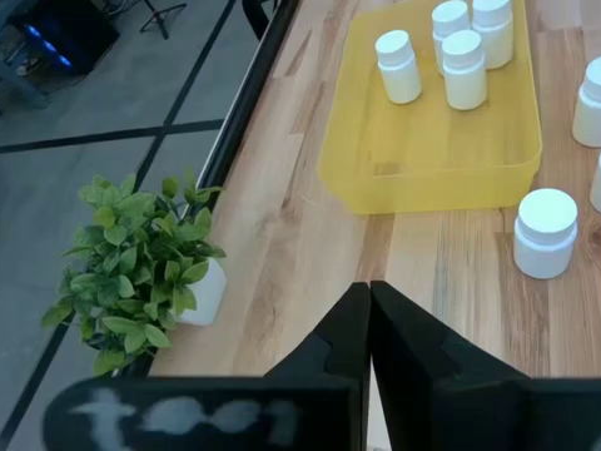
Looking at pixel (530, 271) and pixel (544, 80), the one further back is pixel (544, 80).
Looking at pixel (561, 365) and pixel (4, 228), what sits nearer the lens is pixel (561, 365).
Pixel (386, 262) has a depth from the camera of 14 inches.
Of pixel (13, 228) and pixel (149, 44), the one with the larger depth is pixel (149, 44).
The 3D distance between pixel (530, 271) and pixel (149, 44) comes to 116 inches.
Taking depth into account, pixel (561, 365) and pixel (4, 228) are 102 inches apart.
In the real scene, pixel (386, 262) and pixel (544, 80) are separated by 10 inches, point to point.
